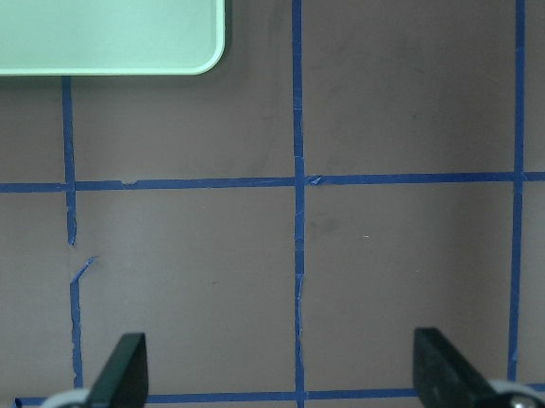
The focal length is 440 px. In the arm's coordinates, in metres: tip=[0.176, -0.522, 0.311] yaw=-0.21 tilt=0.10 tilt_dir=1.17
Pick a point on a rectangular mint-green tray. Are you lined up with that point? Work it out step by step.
Rectangular mint-green tray: pixel (21, 13)
Where the gripper would land: (253, 236)
Error right in the picture ≈ -0.233 m
Error up in the picture ≈ 0.235 m
Picture right, in the arm's axes = (cos(yaw), sin(yaw)) = (cos(-0.21), sin(-0.21)) = (0.978, -0.208)
Picture up, in the arm's axes = (-sin(yaw), cos(yaw)) = (0.208, 0.978)
Move = error right × picture right + error up × picture up = -0.233 × (0.978, -0.208) + 0.235 × (0.208, 0.978) = (-0.179, 0.278) m
Goal = tip + move = (0.176, -0.522) + (-0.179, 0.278) = (-0.003, -0.244) m
Distance to move = √((-0.179)² + 0.278²) = 0.331 m
Lined up (within 0.02 m)? 0.331 ≥ 0.02, so no
